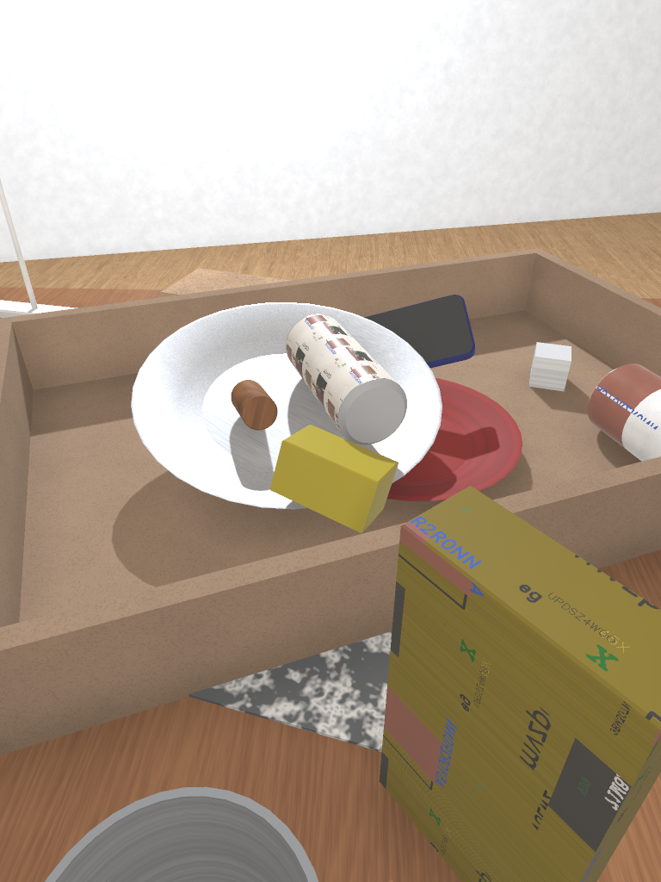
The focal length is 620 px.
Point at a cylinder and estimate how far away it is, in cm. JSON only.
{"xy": [254, 405], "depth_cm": 46.0}
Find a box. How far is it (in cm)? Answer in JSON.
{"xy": [333, 477], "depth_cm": 38.2}
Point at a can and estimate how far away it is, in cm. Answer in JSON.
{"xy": [346, 380], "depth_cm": 43.1}
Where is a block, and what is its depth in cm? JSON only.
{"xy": [550, 366], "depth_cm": 59.8}
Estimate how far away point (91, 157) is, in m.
3.26
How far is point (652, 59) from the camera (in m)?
3.67
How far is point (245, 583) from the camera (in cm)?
31.0
